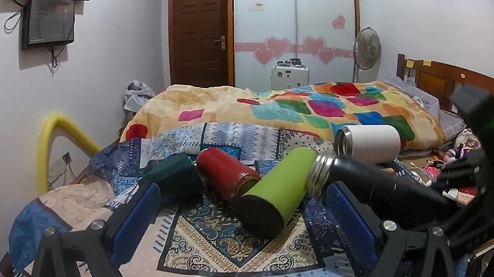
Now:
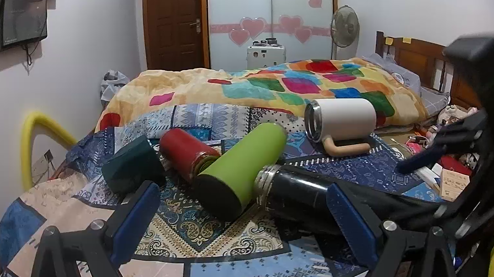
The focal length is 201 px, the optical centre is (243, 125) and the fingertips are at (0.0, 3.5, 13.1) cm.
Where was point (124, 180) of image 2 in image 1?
[162, 195]
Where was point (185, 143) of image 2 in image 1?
[226, 164]
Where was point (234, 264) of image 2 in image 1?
out of view
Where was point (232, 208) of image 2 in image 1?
[275, 227]
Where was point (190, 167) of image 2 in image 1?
[232, 187]
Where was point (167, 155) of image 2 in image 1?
[204, 173]
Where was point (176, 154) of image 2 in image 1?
[216, 173]
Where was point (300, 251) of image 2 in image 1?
[333, 267]
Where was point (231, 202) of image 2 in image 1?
[274, 222]
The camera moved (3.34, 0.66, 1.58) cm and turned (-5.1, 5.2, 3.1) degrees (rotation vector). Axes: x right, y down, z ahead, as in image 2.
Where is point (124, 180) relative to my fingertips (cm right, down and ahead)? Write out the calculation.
In image 1: (162, 195)
Lens distortion: too large to triangulate
Depth by eye ≈ 23.5 cm
Right of the camera ≈ -16.5 cm
Down from the camera ≈ 7.6 cm
From the fingertips = (right, down, depth) − fingertips = (-16.5, 7.6, 23.5) − (0.0, 3.5, 13.1) = (-16.5, 4.1, 10.4) cm
Would closing now pinch that exact spot? no
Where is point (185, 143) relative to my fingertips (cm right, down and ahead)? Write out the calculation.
In image 1: (226, 164)
Lens distortion: too large to triangulate
Depth by eye ≈ 27.9 cm
Right of the camera ≈ -8.3 cm
Down from the camera ≈ 2.6 cm
From the fingertips = (right, down, depth) − fingertips = (-8.3, 2.6, 27.9) − (0.0, 3.5, 13.1) = (-8.3, -0.9, 14.8) cm
Would closing now pinch that exact spot? no
